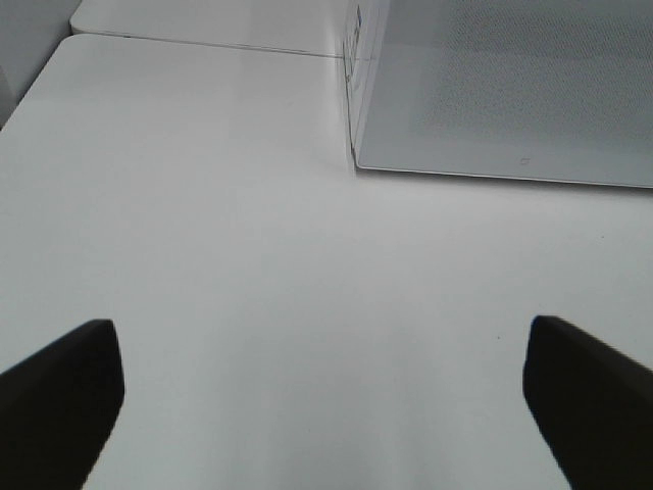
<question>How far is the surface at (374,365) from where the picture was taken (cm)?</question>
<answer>39</answer>
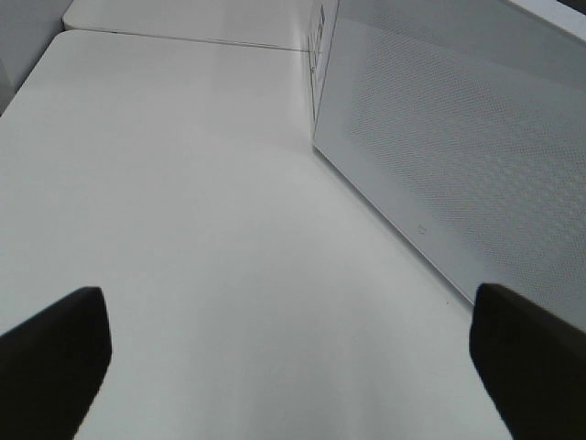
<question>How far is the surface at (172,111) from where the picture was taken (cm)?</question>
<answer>58</answer>
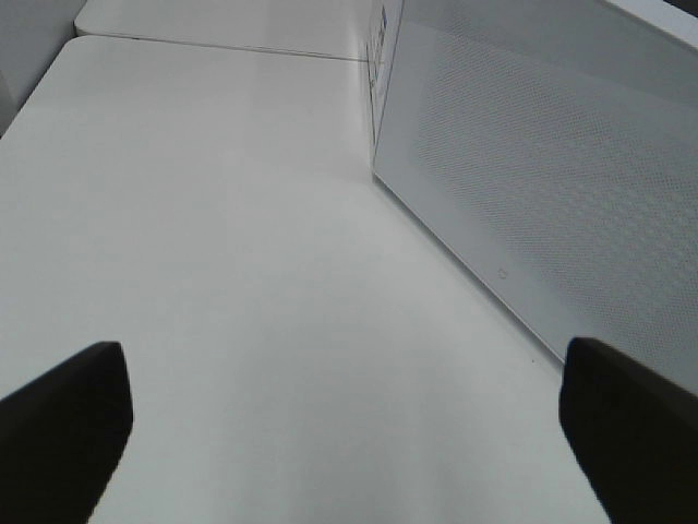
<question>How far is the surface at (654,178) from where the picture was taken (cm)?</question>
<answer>29</answer>
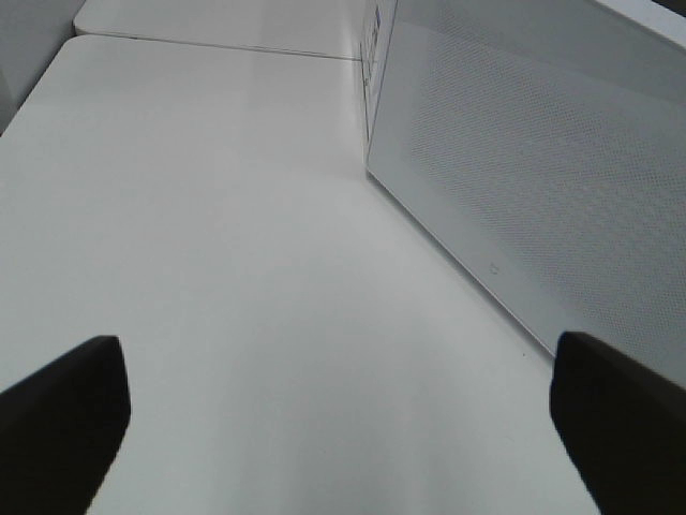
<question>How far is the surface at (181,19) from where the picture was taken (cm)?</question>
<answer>75</answer>
